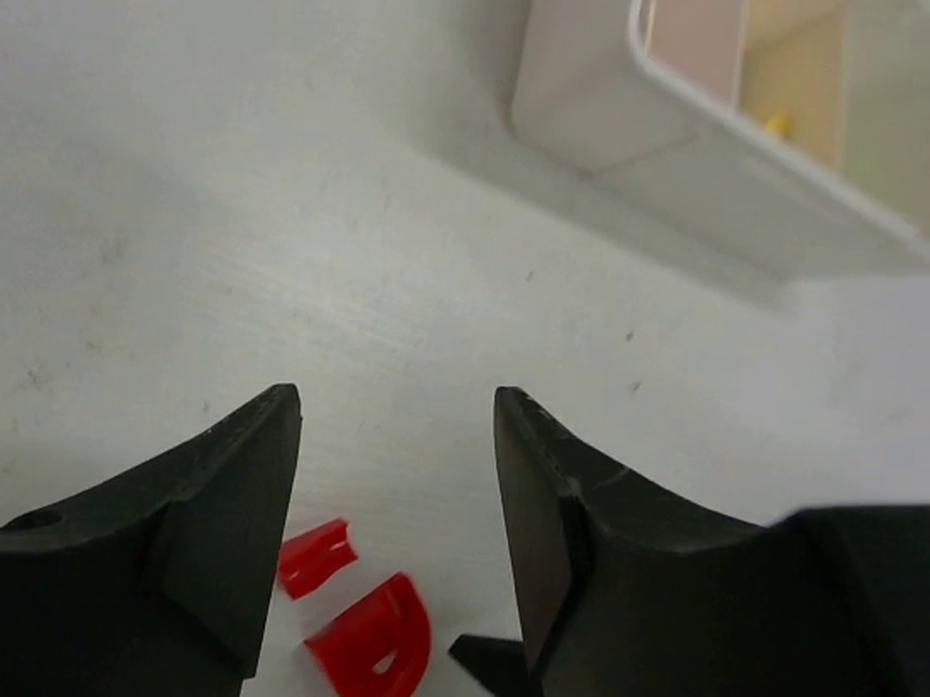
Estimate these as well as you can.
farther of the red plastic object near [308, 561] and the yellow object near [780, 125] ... the yellow object
